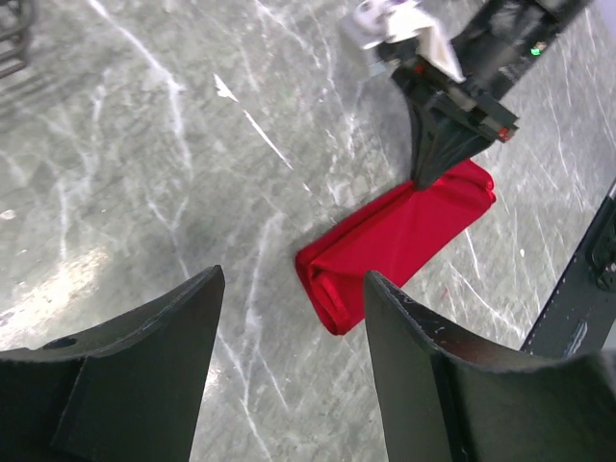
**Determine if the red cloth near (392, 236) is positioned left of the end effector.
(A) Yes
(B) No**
B

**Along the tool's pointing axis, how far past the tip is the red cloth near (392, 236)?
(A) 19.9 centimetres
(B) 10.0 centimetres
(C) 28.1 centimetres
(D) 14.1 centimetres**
D

